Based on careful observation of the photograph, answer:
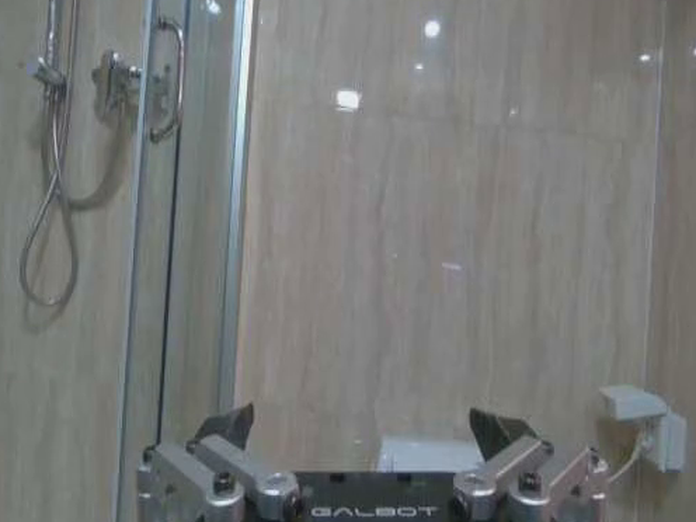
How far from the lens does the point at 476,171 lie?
46.42 inches

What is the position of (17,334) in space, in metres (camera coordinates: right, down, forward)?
(-0.809, 0.135, 1.090)

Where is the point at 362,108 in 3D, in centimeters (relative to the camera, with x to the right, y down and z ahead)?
(3.4, -29.6, 118.6)

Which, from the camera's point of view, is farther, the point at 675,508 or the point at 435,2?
the point at 435,2

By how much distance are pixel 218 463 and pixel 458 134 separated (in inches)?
44.14

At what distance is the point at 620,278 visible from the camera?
1.16 metres

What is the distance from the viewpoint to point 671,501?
40.10 inches

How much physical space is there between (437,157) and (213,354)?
67.0 cm

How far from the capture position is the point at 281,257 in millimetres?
1151

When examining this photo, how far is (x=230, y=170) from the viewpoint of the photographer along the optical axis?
1.12 m

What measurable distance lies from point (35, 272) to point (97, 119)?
0.32 meters

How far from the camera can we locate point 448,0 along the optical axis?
119.3cm

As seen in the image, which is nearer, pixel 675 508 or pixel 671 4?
pixel 675 508

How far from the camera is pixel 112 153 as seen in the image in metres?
1.13

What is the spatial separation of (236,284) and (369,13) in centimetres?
62.8

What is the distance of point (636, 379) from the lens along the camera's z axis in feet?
3.75

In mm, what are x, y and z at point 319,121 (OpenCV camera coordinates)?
(-79, -271, 1183)

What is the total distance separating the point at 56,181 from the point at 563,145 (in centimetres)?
128.6

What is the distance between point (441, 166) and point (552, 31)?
15.44 inches

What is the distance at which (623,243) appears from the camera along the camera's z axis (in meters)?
1.17
